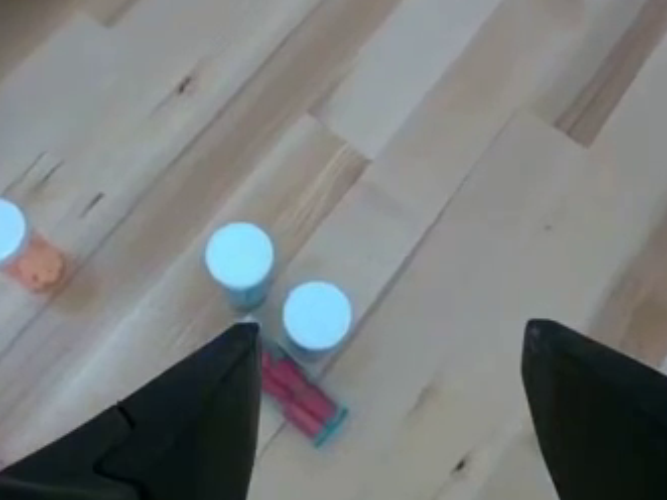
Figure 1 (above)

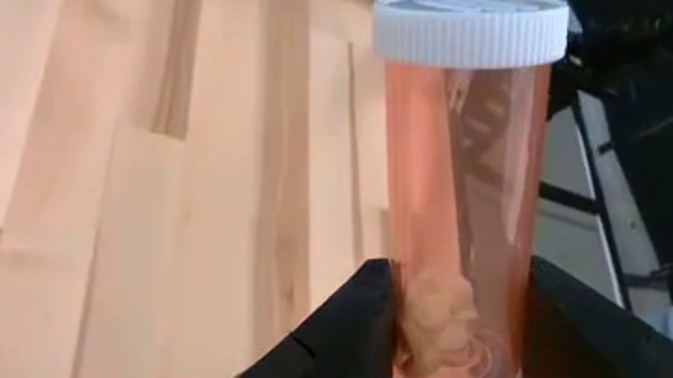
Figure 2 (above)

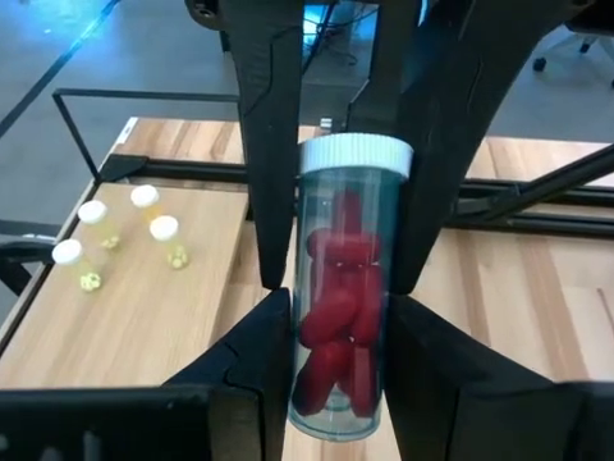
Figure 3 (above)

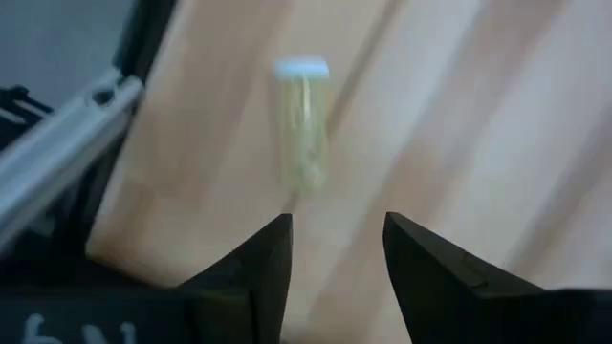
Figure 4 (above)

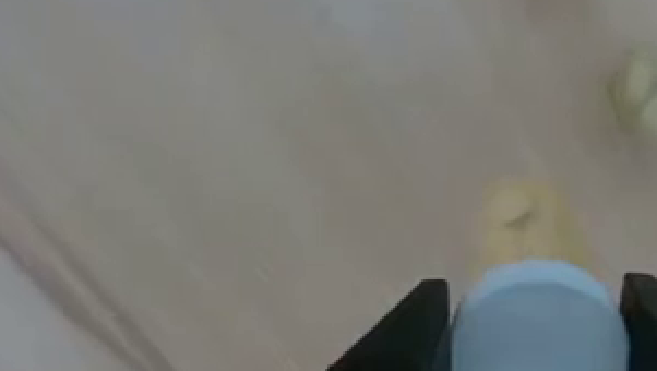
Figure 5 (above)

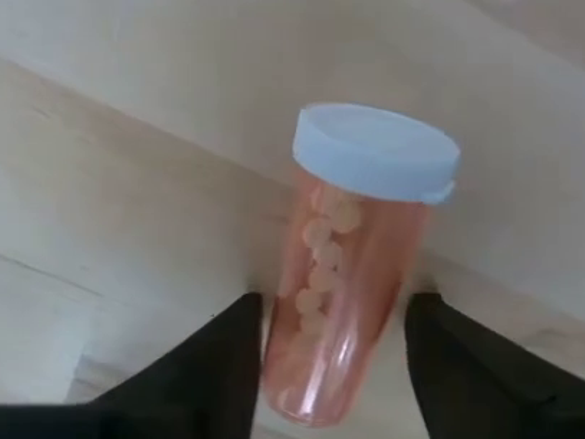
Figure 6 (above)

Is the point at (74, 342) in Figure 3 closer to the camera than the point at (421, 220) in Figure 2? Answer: No
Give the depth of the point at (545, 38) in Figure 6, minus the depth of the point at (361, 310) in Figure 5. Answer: -9.9 centimeters
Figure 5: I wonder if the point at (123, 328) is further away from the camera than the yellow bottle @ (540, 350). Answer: Yes
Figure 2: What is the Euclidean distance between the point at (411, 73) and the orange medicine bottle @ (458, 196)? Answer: Approximately 1.8 centimeters
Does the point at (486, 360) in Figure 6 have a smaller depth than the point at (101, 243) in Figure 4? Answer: Yes
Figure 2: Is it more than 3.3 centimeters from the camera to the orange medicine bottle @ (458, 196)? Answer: Yes
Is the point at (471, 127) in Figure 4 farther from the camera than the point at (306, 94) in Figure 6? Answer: Yes
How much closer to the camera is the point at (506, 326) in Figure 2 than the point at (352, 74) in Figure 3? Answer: 213.2 centimeters
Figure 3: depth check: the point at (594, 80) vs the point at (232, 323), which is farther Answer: The point at (594, 80)
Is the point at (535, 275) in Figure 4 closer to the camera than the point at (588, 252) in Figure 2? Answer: Yes
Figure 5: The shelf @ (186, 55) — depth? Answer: Approximately 17.4 centimeters
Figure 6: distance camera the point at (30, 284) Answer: Approximately 11.1 centimeters
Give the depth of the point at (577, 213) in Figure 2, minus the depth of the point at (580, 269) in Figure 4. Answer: 190.4 centimeters
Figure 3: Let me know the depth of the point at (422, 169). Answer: Approximately 9.2 centimeters
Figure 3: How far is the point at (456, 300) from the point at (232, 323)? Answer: Approximately 25.1 centimeters
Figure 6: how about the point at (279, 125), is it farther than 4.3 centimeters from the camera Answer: Yes
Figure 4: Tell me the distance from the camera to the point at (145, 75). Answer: Approximately 17.0 centimeters
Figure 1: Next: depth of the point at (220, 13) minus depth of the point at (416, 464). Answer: Approximately 5.5 centimeters
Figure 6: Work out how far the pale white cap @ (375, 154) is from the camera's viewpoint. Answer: Approximately 7.8 centimeters
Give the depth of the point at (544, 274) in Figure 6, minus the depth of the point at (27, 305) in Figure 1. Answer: -20.0 centimeters
